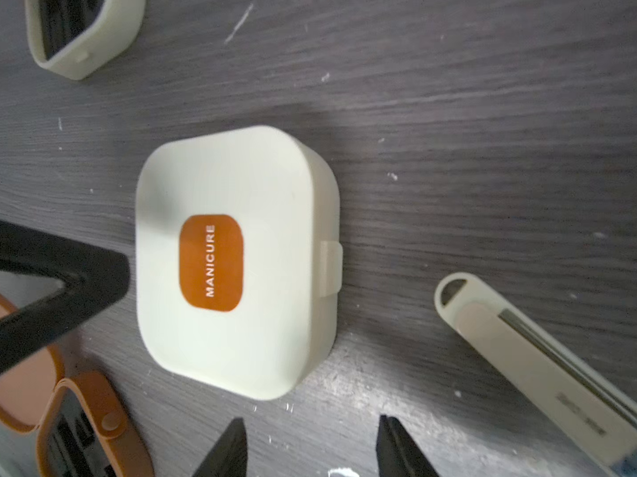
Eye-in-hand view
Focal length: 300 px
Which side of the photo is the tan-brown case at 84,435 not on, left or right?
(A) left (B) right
(B)
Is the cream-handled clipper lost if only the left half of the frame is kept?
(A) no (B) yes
(B)
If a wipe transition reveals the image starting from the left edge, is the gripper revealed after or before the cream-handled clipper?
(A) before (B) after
(A)
